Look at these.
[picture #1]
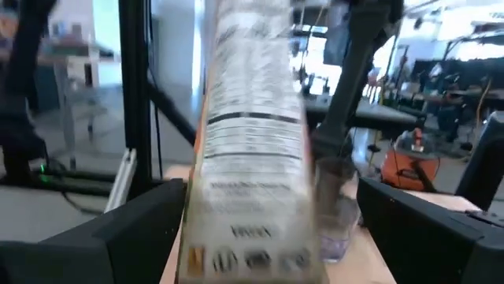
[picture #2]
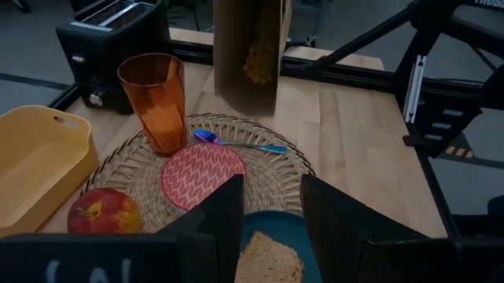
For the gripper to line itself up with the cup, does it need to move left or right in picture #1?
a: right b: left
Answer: a
